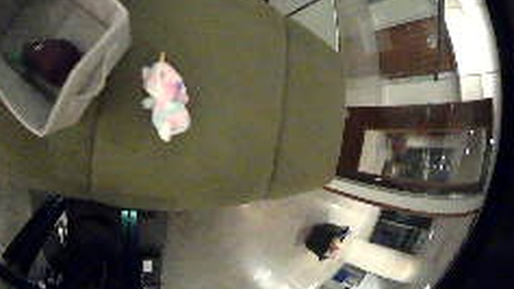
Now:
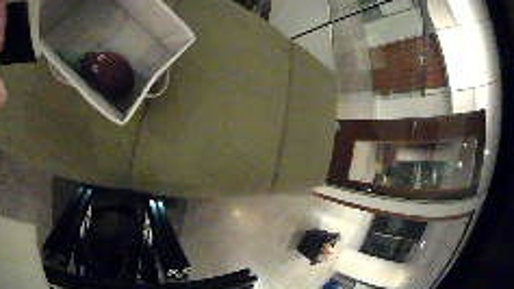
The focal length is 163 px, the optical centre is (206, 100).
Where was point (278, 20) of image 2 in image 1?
[279, 3]
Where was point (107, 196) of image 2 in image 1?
[80, 204]
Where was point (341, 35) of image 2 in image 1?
[345, 16]
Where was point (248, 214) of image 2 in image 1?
[250, 211]
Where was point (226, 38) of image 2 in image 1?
[200, 14]
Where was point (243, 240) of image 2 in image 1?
[245, 237]
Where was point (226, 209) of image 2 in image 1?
[225, 209]
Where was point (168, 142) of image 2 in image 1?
[128, 147]
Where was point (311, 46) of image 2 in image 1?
[313, 27]
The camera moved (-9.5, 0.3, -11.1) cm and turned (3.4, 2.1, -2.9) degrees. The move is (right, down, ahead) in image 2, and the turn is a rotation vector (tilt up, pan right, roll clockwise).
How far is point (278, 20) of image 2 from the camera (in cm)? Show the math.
Same point in image 1: (279, 3)
Lens distortion: too large to triangulate
Depth by eye ≈ 317.2 cm
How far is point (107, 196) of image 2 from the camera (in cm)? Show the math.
Same point in image 1: (80, 204)
Lens distortion: too large to triangulate
Depth by eye ≈ 46.2 cm
